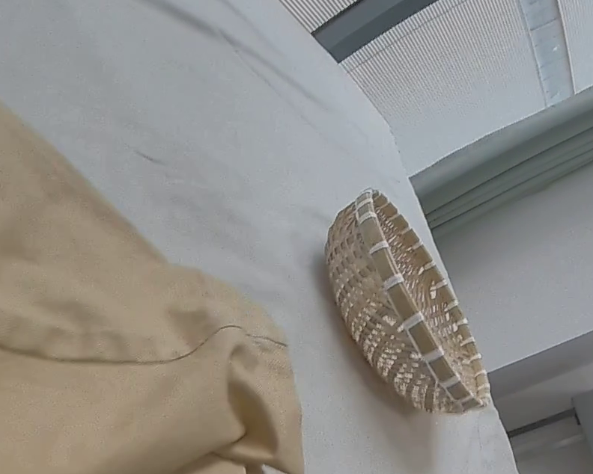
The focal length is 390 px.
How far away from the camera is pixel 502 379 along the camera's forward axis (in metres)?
1.612

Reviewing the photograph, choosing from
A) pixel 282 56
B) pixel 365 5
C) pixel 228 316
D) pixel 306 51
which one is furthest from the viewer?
pixel 365 5

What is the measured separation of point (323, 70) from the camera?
984mm

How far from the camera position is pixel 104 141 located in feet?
0.855

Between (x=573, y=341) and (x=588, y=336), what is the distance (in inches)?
3.27

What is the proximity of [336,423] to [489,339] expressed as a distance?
1.552 metres

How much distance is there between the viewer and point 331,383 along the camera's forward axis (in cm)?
30.3

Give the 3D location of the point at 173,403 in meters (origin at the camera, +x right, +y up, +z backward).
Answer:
(-0.042, -0.052, -0.117)

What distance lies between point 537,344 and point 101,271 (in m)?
1.741

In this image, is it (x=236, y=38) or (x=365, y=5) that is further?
(x=365, y=5)

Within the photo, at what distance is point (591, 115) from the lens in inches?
53.96

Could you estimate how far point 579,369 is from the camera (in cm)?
171.2

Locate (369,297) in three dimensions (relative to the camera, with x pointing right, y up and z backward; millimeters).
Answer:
(62, -50, -326)

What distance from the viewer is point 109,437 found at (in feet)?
0.313

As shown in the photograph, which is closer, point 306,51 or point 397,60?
point 306,51

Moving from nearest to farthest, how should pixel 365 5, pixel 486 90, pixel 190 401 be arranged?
pixel 190 401 → pixel 365 5 → pixel 486 90

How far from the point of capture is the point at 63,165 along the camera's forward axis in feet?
0.608

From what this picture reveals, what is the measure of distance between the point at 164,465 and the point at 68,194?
12.8 centimetres

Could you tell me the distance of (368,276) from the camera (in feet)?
1.084

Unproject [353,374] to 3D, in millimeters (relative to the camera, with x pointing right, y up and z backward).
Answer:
(51, -125, -337)

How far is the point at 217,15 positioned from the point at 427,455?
664 mm

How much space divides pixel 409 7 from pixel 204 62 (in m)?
1.008

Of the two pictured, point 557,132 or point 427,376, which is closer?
point 427,376
